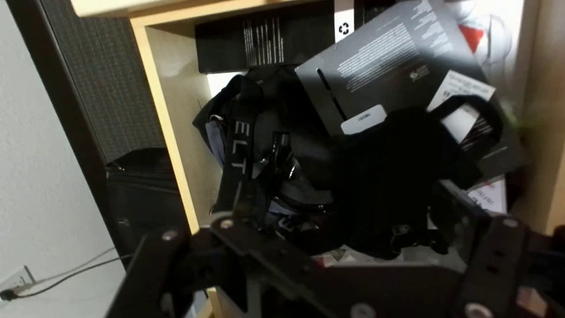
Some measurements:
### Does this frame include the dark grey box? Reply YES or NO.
YES

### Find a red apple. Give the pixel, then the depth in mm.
I can't find the red apple in this picture.

